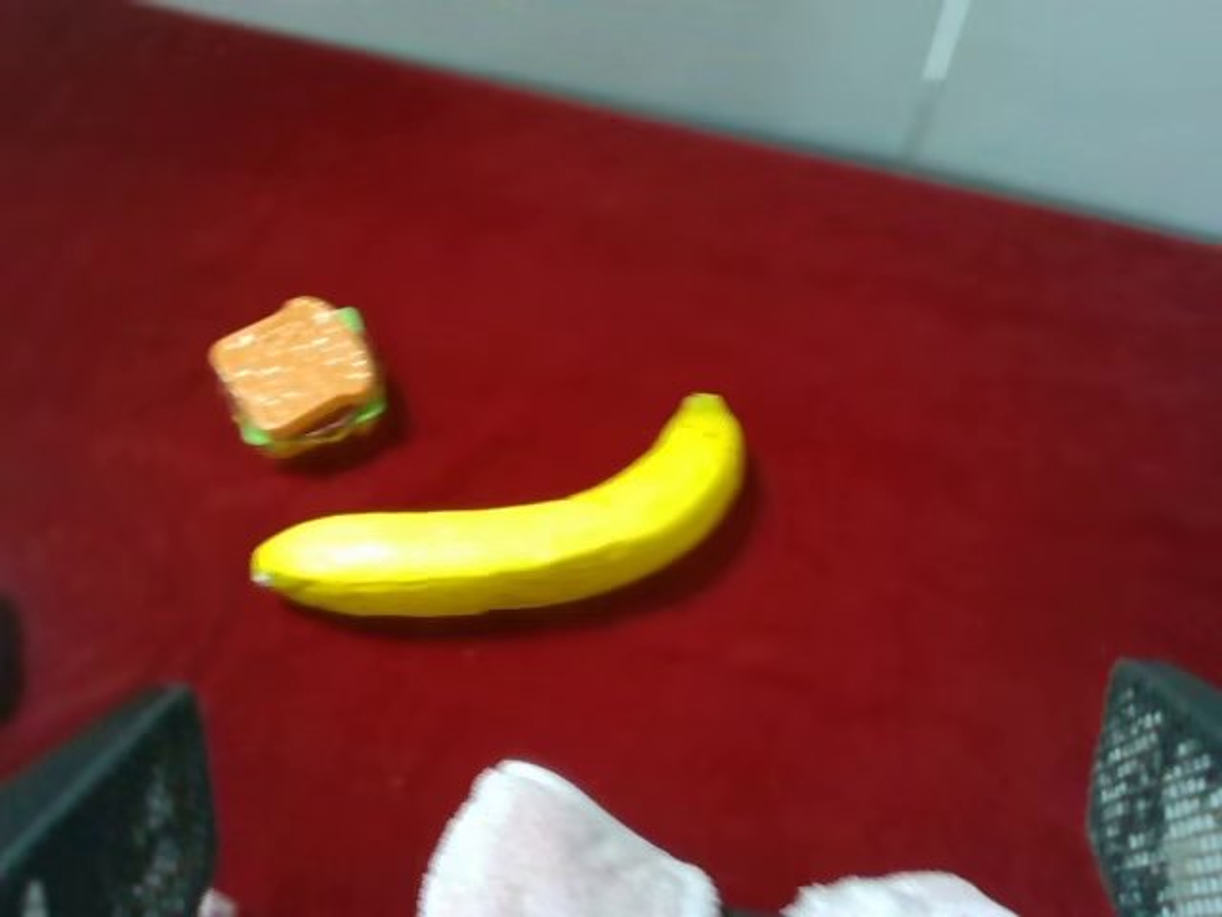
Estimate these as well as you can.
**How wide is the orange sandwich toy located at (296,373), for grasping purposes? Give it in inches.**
2.3

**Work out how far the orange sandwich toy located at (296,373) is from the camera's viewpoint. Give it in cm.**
44.7

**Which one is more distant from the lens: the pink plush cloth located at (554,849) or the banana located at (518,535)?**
banana

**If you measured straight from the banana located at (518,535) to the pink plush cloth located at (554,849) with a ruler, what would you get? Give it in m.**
0.122

